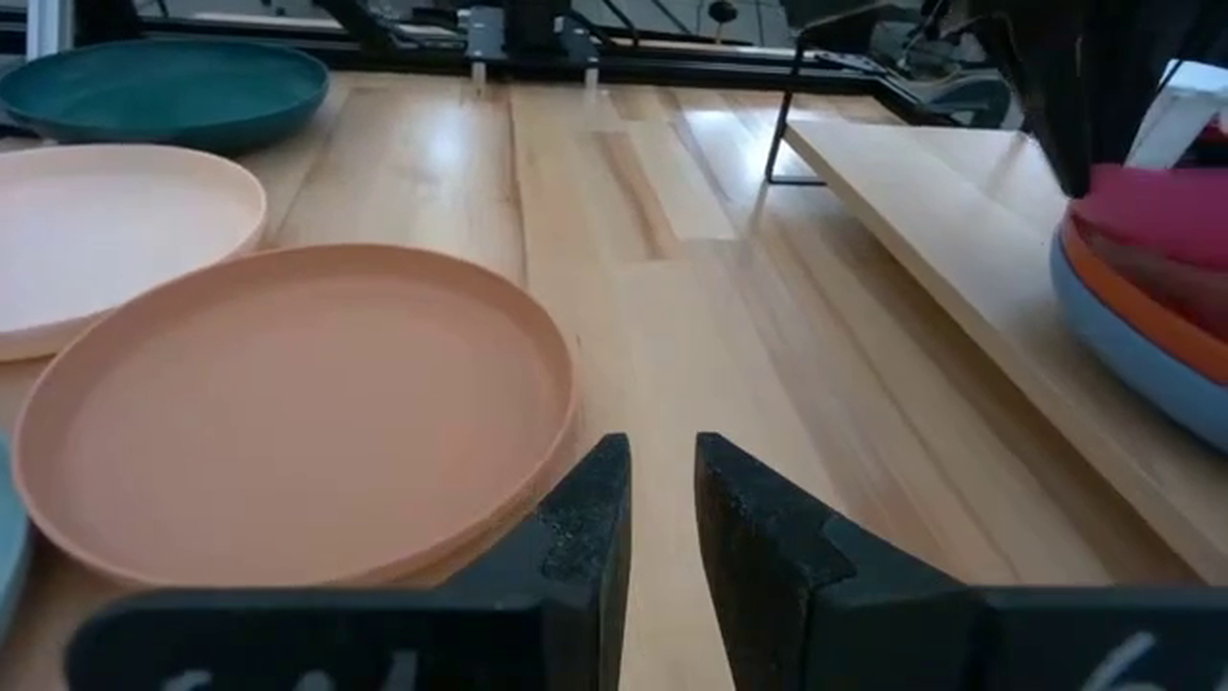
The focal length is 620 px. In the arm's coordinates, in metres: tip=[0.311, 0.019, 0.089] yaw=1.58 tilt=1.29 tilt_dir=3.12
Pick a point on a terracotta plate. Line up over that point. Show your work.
Terracotta plate: at (288, 415)
Spot straight below the gripper: below the picture
Offset right in the picture ≈ -0.127 m
Offset up in the picture ≈ 0.102 m
Picture right, in the arm's axes = (cos(yaw), sin(yaw)) = (cos(1.58), sin(1.58)) = (-0.009, 1.000)
Picture up, in the arm's axes = (-sin(yaw), cos(yaw)) = (-1.000, -0.009)
Move = offset right × picture right + offset up × picture up = -0.127 × (-0.009, 1.000) + 0.102 × (-1.000, -0.009) = (-0.101, -0.128) m
Target = tip + move = (0.311, 0.019) + (-0.101, -0.128) = (0.210, -0.109) m
Length of the move = √((-0.101)² + (-0.128)²) = 0.163 m
Lined up to begin with (within 0.02 m)? 0.163 ≥ 0.02, so no
